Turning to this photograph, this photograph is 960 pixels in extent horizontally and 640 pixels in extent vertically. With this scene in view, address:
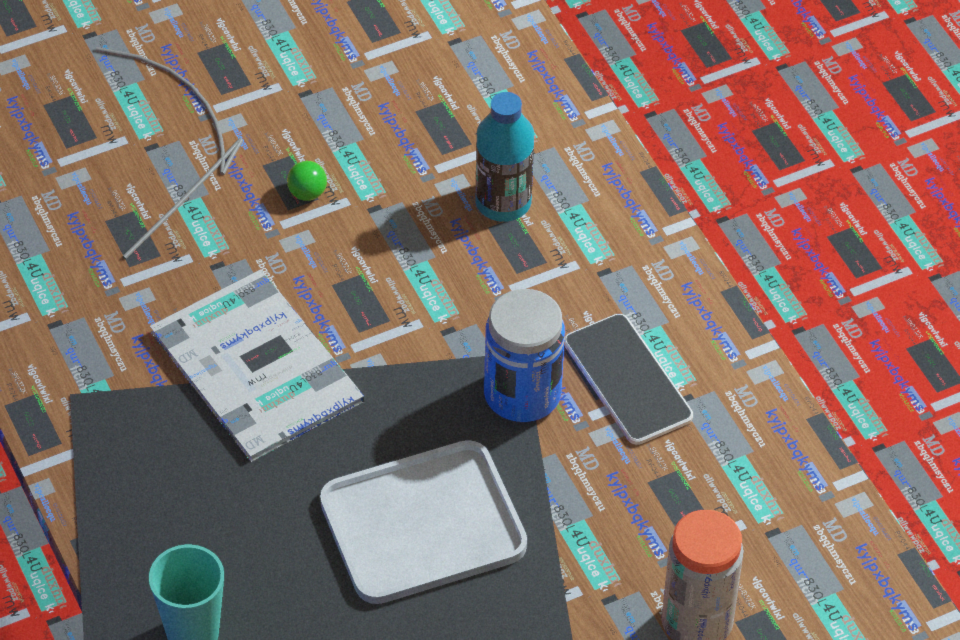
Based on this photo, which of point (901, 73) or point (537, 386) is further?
point (901, 73)

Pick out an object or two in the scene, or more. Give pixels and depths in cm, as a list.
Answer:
- phone (628,379): 299.4 cm
- jar (702,577): 272.4 cm

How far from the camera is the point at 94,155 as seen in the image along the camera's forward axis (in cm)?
316.8

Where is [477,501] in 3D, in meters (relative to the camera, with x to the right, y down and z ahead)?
(-0.002, 0.168, 2.909)

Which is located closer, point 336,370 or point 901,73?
point 336,370

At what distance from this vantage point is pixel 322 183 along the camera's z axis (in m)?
3.114

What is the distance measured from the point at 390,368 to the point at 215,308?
0.182 metres

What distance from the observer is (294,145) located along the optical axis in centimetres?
318.0

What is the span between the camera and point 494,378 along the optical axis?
2929 millimetres

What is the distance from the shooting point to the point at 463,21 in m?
3.287

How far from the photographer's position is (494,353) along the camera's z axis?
2.900 metres

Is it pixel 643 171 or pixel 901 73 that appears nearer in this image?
pixel 643 171

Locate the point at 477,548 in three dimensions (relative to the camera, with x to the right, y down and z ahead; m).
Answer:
(-0.002, 0.210, 2.877)

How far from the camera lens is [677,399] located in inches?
117.32

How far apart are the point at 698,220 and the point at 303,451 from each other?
1483 mm

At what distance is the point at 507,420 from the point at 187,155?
0.460m

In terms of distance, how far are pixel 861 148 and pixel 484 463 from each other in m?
1.614

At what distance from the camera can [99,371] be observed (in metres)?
3.002
